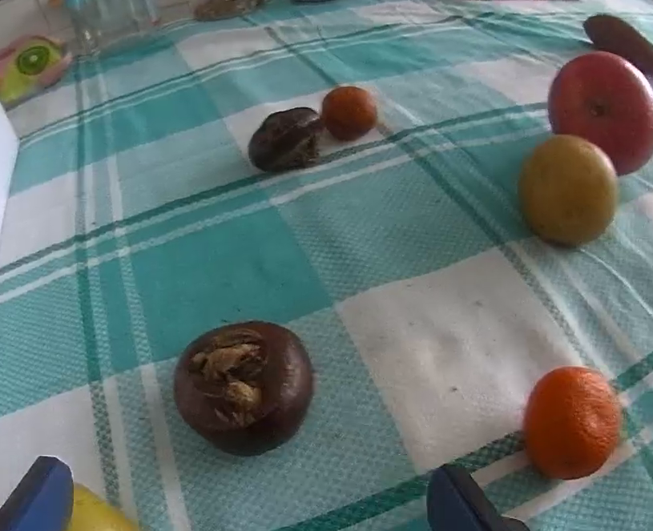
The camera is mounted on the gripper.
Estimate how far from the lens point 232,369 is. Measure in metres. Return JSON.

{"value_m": 0.144}

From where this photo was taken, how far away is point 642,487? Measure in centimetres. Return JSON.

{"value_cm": 12.9}

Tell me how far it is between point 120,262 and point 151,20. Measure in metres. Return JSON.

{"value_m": 0.342}

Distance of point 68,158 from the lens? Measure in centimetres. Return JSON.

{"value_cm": 29.7}

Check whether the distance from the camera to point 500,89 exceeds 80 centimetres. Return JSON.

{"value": false}

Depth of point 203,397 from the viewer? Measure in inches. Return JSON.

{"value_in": 5.6}

